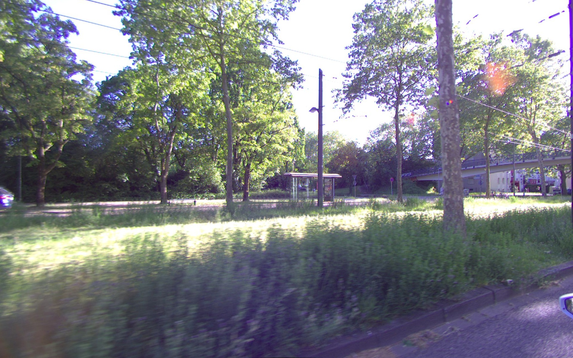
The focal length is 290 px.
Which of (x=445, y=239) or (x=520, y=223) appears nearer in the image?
(x=445, y=239)

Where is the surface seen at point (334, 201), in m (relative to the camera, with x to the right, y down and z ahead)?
(2.64, 1.11, 17.04)

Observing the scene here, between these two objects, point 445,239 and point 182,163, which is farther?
point 182,163

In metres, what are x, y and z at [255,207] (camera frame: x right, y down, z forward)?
(-1.64, 1.22, 14.42)

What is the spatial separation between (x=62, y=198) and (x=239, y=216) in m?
20.6

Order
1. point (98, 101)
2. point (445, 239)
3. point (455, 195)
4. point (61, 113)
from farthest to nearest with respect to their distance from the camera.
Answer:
point (98, 101) → point (61, 113) → point (455, 195) → point (445, 239)

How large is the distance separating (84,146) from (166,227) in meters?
28.3

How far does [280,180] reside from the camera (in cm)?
4058

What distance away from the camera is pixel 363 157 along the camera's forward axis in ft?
162

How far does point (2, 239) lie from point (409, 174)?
6117cm

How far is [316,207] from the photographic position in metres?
15.4

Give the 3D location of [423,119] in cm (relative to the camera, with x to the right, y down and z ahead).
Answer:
(2839, -1246, 6168)

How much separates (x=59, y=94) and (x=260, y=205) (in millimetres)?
16840

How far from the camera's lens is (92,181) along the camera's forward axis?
86.3 feet

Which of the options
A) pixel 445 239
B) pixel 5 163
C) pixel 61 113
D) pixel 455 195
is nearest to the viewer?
pixel 445 239

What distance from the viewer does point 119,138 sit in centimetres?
2076

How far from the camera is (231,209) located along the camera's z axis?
12670mm

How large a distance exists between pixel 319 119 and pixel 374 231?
14363mm

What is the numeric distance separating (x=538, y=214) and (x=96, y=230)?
43.1 feet

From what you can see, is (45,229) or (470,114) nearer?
(45,229)

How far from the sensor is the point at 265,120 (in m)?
24.6

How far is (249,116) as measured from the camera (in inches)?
1074

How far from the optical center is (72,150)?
25.8 metres
